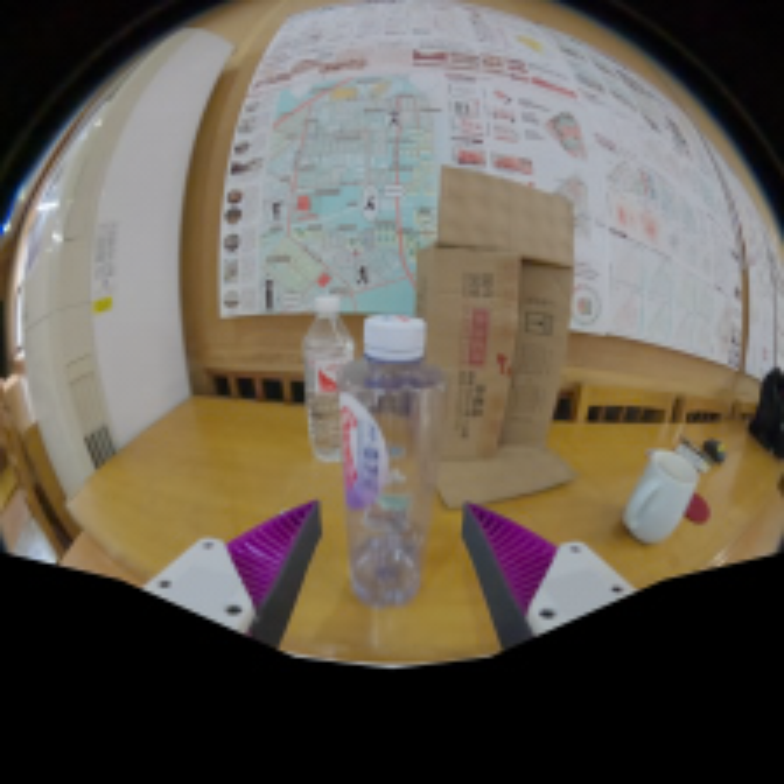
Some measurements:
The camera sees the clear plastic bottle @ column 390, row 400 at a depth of fifteen centimetres.
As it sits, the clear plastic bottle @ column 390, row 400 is twenty-three centimetres tall.
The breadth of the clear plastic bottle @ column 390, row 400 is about five centimetres.
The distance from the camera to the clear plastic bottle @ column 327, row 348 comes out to thirty-seven centimetres.
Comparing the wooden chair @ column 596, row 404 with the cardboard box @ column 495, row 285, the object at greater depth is the wooden chair.
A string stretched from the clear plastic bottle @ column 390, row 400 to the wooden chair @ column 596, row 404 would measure sixty-two centimetres.
